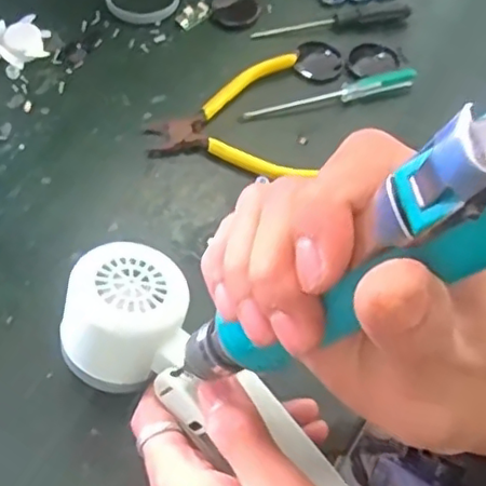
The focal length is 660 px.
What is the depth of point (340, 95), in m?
0.448
